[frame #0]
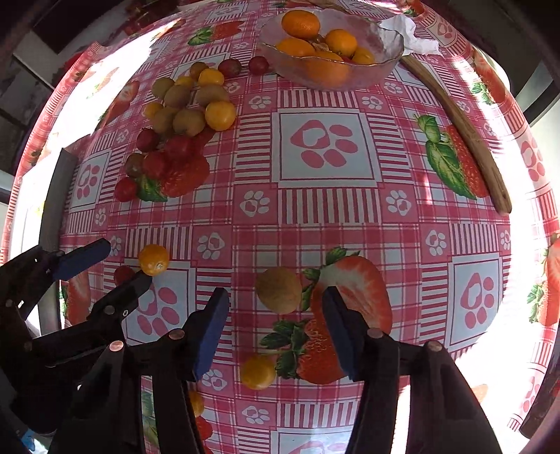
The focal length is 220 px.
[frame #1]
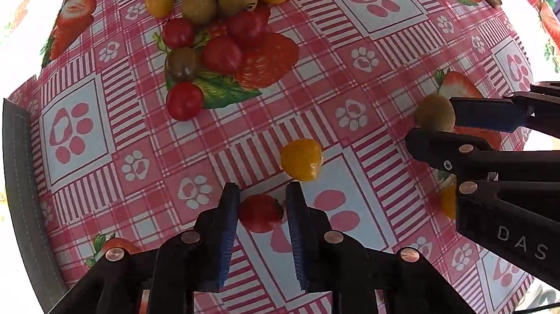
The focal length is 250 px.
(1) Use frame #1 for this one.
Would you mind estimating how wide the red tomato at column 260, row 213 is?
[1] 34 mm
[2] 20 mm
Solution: 2
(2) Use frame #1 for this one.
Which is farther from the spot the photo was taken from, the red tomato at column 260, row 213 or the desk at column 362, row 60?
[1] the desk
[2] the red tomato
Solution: 1
